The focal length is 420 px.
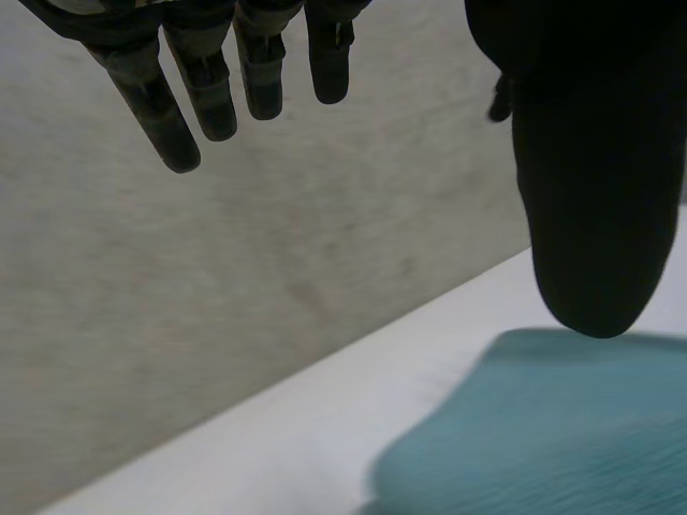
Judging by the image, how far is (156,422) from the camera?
0.539 meters

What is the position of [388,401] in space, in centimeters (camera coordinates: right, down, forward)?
(4.8, 15.4, 46.0)

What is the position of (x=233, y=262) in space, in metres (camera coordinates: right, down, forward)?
(-0.153, 0.002, 0.583)

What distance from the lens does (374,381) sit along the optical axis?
0.513 metres

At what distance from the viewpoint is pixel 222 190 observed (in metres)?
0.578

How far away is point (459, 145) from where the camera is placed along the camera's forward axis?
745mm

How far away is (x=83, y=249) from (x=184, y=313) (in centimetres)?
14.3

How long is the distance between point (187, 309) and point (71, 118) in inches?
10.71

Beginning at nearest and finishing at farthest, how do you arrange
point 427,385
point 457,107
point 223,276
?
point 427,385 → point 223,276 → point 457,107

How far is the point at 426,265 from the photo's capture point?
71.2cm

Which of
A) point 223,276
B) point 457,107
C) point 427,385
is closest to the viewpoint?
point 427,385

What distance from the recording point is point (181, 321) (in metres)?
0.554

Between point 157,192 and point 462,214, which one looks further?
point 462,214

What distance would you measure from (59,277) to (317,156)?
1.226ft

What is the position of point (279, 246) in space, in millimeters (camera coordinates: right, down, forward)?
(-94, -21, 609)

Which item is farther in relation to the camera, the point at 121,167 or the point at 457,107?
the point at 457,107

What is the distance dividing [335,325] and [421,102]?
1.317 feet

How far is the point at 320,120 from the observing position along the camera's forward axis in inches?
25.13

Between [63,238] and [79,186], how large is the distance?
0.218ft

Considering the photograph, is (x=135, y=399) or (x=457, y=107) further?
(x=457, y=107)

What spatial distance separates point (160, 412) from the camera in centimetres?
54.1

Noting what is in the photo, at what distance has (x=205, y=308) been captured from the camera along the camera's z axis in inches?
22.29

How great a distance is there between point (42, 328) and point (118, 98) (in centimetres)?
29.7
